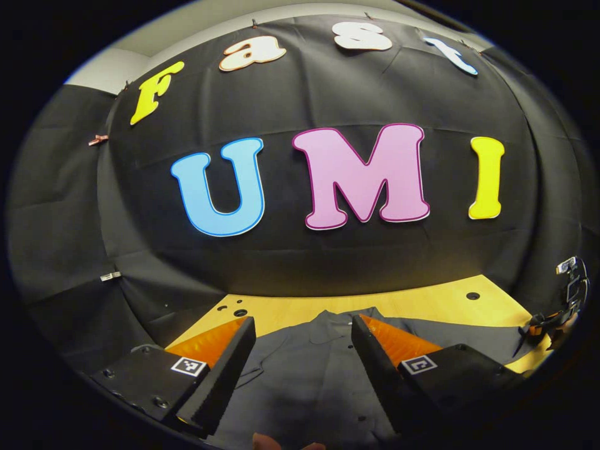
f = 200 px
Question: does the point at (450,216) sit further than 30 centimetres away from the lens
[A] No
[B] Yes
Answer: [B]

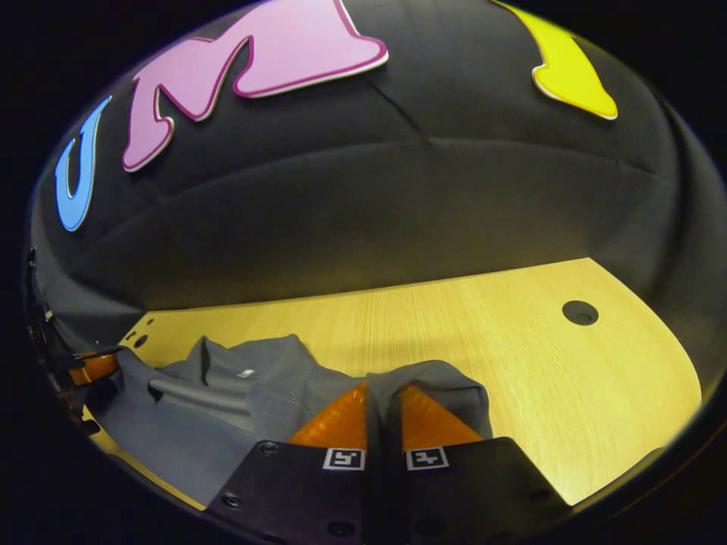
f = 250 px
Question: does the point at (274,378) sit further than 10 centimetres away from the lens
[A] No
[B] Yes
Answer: [B]

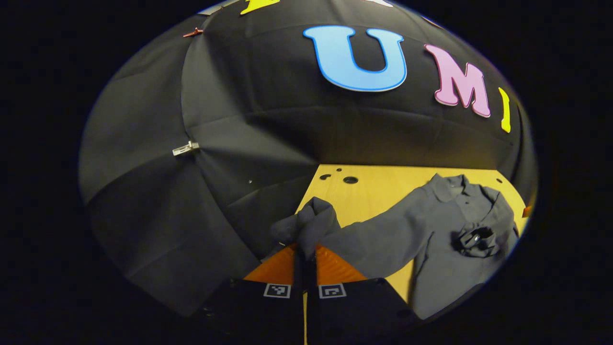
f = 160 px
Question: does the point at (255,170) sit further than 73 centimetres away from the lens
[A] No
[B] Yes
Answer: [A]

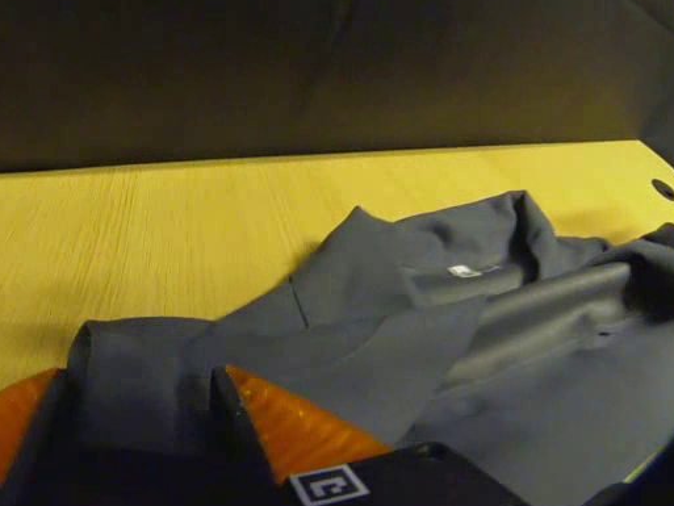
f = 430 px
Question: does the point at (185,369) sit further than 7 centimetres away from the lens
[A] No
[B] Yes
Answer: [B]

